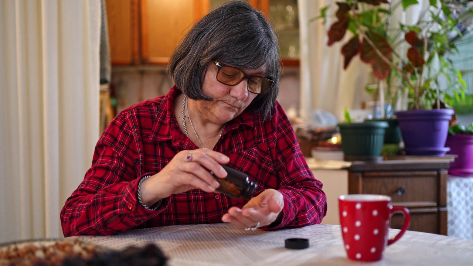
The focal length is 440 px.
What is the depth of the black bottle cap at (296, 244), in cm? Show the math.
Endpoints: (284, 243), (309, 243)
Physical span ≈ 4.4 cm
Span in pixels = 309 − 284 = 25 px
Depth = focal length × physical span ÷ span in pixels = 440 × 4.4 ÷ 25 = 77.4 cm
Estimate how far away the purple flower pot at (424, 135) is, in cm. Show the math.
Endpoints: (395, 113), (454, 113)
Physical span ≈ 26.6 cm
Span in pixels = 454 − 395 = 59 px
Depth = focal length × physical span ÷ span in pixels = 440 × 26.6 ÷ 59 = 198.4 cm
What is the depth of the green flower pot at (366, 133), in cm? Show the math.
Endpoints: (346, 108), (346, 160)
Physical span ≈ 23.2 cm
Span in pixels = 160 − 108 = 52 px
Depth = focal length × physical span ÷ span in pixels = 440 × 23.2 ÷ 52 = 196.3 cm
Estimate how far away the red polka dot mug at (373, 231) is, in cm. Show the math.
Endpoints: (339, 224), (409, 224)
Physical span ≈ 10.8 cm
Span in pixels = 409 − 339 = 70 px
Depth = focal length × physical span ÷ span in pixels = 440 × 10.8 ÷ 70 = 67.9 cm
